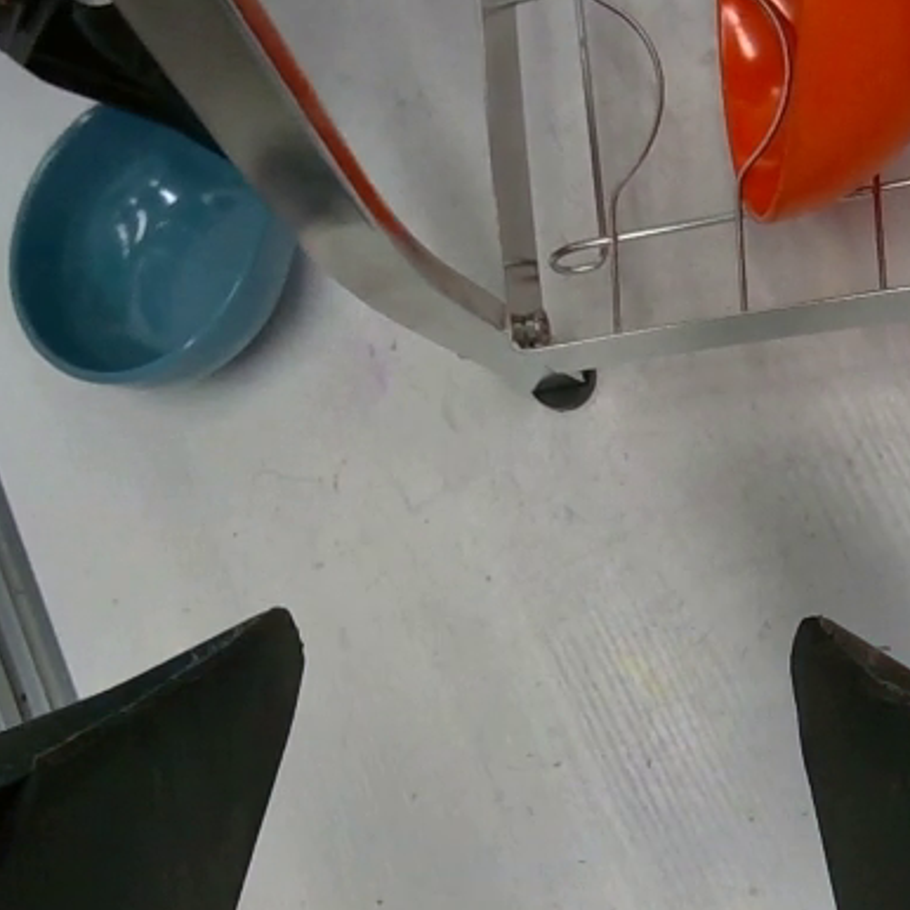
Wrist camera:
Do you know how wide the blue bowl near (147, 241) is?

To fit around the blue bowl near (147, 241), the fingers should spread 10.5 centimetres.

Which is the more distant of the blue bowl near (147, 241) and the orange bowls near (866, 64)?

Between the blue bowl near (147, 241) and the orange bowls near (866, 64), the object deeper in the scene is the blue bowl.

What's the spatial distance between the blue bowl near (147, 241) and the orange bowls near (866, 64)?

The orange bowls near (866, 64) lies at a distance from the blue bowl near (147, 241) of about 29.7 centimetres.

